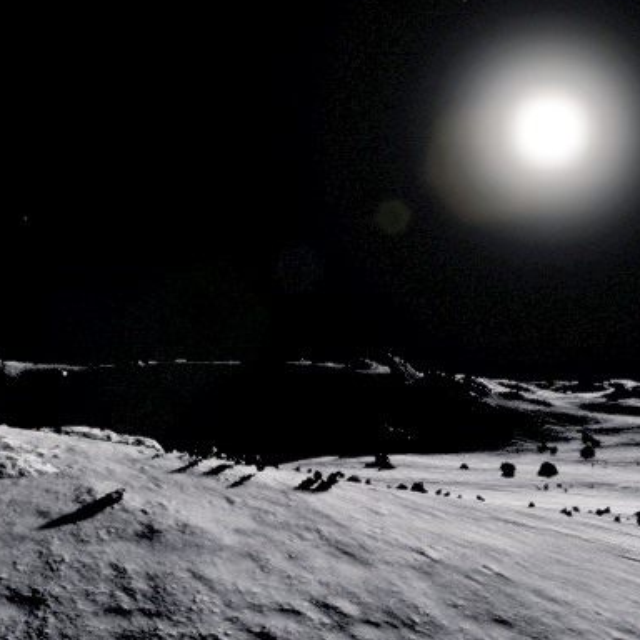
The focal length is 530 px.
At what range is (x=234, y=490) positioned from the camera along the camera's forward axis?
16.6m

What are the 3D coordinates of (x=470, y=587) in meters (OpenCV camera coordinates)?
(3.33, 5.67, 12.38)

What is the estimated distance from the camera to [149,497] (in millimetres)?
14524

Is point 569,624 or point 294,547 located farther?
point 294,547

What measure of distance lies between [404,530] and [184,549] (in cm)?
638

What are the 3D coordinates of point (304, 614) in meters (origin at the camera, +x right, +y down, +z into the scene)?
(-0.21, 4.98, 10.16)

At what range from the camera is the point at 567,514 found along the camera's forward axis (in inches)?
949

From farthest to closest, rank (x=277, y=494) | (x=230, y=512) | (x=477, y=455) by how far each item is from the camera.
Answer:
(x=477, y=455)
(x=277, y=494)
(x=230, y=512)

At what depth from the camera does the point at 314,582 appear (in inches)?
449

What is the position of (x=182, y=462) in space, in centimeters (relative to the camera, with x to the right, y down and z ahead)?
(-449, 458, 1906)

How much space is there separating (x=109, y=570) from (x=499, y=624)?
7285 millimetres

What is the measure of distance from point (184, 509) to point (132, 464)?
4.31 m

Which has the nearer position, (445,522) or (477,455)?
(445,522)

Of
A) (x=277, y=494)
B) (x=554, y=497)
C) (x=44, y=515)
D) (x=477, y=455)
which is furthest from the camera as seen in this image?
(x=477, y=455)

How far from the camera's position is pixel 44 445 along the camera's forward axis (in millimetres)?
18249

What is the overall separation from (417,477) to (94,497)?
40308 mm

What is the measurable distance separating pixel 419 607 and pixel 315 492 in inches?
298

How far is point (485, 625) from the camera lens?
35.4 ft

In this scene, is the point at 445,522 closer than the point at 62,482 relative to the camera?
No

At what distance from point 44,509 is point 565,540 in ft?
48.9

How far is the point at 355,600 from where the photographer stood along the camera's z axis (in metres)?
11.0

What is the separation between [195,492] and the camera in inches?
619

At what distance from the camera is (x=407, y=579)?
1230cm
